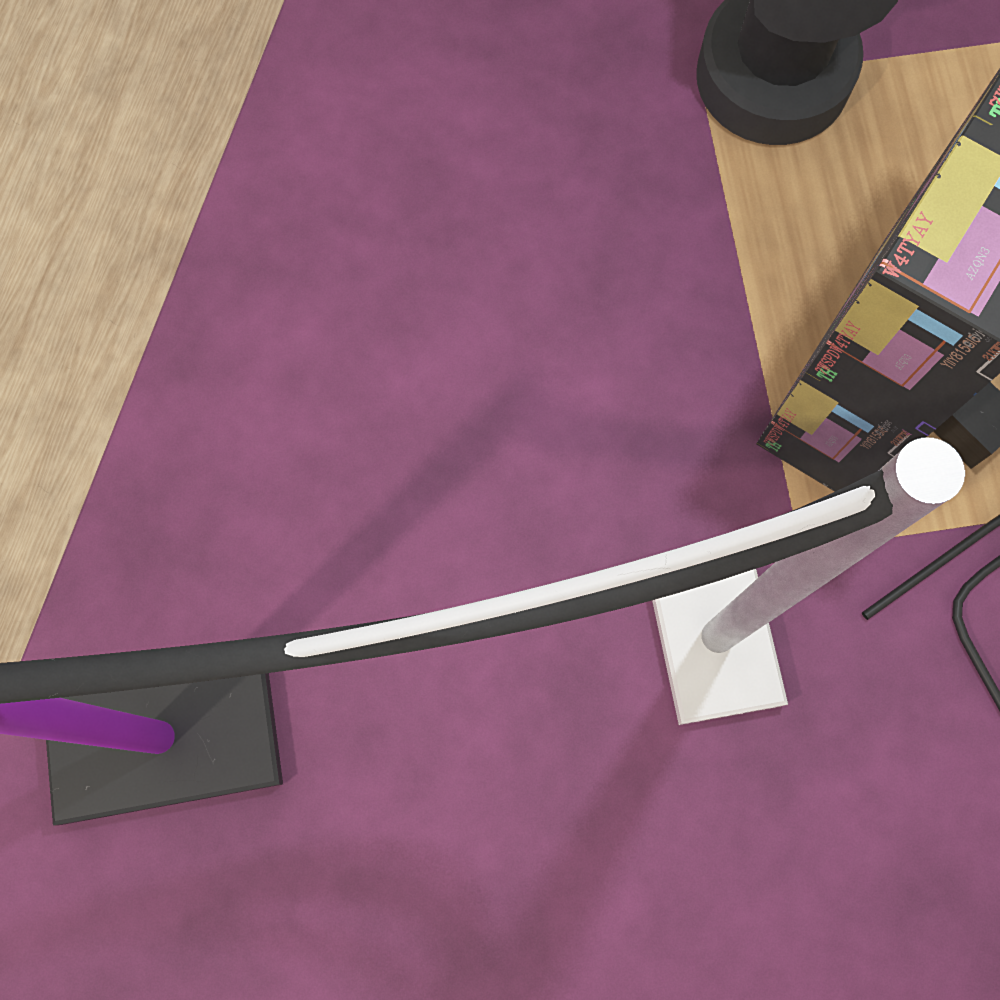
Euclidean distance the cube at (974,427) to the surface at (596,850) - 12.0 inches
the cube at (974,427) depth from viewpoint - 25.1 inches
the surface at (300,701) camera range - 25.0 inches
